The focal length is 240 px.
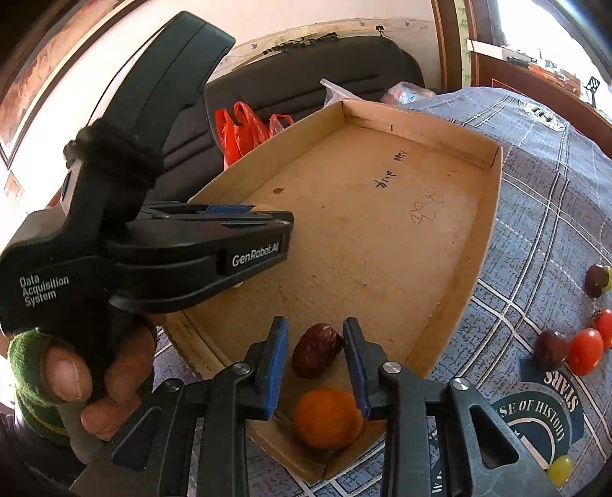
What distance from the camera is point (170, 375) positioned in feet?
0.454

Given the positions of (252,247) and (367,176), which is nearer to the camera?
(252,247)

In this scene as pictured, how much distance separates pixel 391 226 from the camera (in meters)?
0.169

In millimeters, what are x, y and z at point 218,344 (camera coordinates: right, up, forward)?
(-64, -56, 146)

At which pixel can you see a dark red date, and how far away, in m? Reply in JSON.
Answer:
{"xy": [316, 350], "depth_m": 0.111}

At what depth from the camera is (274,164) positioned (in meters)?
0.230

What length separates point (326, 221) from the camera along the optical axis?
18.4 centimetres

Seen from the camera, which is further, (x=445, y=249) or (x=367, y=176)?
(x=367, y=176)

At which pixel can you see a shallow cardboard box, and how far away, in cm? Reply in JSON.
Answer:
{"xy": [459, 275], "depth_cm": 12.7}

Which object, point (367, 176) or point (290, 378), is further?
point (367, 176)

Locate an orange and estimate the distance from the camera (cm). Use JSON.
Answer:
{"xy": [327, 419], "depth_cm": 8.5}

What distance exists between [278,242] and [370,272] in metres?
0.078

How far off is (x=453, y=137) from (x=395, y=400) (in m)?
0.255

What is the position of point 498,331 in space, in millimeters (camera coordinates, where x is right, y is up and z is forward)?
(118, -44, 111)

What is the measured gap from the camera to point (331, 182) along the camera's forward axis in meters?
0.210

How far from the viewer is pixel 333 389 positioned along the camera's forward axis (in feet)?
0.324

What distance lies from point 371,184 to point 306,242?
8.3cm

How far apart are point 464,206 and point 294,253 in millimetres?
149

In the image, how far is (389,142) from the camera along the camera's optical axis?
23.6 cm

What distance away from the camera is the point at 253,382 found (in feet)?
0.250
